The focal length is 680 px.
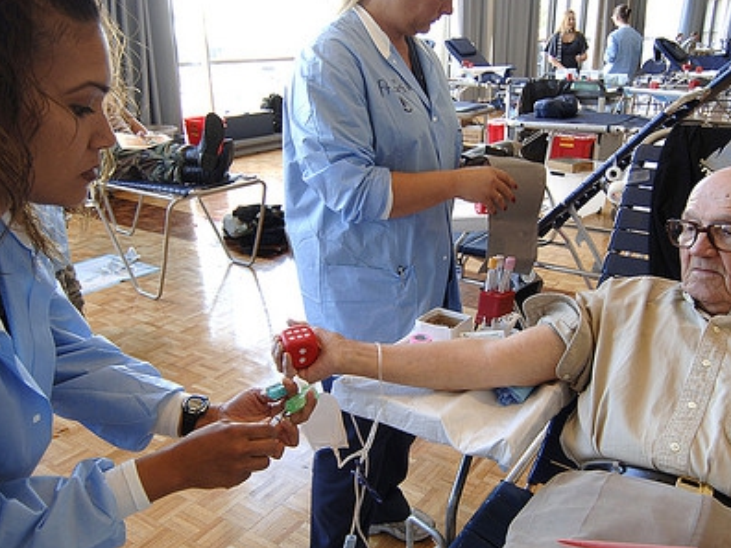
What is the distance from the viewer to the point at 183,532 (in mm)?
1872

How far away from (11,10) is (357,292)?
940 millimetres

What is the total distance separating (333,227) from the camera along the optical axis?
4.65 ft

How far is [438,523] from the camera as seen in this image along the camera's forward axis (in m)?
1.92

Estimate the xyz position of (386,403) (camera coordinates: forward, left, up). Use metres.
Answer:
(1.10, -0.03, -0.21)

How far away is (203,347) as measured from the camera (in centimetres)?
292

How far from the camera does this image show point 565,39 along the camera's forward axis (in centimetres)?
764

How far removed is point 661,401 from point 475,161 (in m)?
0.78

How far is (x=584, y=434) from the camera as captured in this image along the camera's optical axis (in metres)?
1.19

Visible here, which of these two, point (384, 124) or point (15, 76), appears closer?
point (15, 76)

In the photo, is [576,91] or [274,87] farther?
[274,87]

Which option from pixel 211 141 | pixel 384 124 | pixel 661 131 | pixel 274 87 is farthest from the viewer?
pixel 274 87

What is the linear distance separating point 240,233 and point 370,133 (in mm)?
2971

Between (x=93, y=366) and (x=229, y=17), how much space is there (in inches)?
256

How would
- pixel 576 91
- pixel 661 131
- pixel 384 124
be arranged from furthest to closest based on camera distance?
pixel 576 91 > pixel 661 131 > pixel 384 124

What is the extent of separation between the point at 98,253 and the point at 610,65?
19.1 feet

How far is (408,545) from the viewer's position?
1.62 meters

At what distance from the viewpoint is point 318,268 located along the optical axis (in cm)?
146

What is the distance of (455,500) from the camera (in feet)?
4.07

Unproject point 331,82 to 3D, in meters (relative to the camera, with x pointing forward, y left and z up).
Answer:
(1.30, 0.07, 0.37)

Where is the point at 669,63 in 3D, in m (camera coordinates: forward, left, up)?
(7.93, -3.54, 2.46)

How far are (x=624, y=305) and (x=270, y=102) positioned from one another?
657cm

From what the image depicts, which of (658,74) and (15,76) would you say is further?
(658,74)
